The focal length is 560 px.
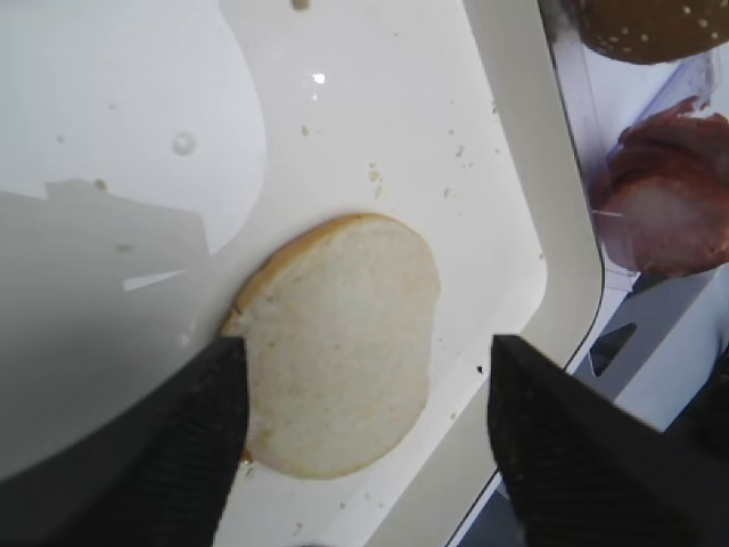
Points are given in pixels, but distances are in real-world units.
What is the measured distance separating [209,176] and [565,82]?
5.46 inches

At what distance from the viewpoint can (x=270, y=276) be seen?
0.16m

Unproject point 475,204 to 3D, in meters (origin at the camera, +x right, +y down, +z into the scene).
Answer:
(0.045, -0.017, 0.227)

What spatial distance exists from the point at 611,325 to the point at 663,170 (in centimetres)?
23.3

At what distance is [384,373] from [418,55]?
10.9 cm

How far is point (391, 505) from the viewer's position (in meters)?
0.23

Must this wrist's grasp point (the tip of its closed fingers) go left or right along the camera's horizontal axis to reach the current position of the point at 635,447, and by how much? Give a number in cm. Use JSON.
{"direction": "right", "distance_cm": 3.4}

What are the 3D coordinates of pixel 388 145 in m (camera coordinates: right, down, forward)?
(0.008, -0.034, 0.189)

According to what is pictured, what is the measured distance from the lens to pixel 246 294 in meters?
0.16

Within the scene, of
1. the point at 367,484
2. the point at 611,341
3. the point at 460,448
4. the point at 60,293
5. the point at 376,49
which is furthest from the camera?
the point at 611,341

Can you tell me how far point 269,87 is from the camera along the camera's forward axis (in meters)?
0.15

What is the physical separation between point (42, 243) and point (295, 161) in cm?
6.9

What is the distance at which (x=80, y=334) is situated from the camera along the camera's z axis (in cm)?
13.7

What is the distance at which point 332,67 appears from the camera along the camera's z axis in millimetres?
168

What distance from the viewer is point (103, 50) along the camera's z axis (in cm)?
12.6

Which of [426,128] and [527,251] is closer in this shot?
[426,128]

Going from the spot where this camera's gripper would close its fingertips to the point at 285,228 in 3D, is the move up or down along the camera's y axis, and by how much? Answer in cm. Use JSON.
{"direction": "up", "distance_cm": 3.4}

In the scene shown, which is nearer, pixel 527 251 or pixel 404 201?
pixel 404 201

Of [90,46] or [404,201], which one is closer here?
[90,46]

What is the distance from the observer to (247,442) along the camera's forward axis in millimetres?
167

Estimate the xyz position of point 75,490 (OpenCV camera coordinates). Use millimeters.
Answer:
(-33, 28, 64)

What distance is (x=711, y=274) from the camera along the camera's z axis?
384mm

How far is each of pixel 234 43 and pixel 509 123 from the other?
122mm

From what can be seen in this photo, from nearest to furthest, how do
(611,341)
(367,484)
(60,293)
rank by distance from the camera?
(60,293) → (367,484) → (611,341)

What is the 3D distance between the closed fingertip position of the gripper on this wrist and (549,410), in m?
0.04

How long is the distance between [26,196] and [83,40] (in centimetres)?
3.6

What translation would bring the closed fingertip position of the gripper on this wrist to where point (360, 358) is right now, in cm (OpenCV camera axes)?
(-0.3, 0.9, 6.3)
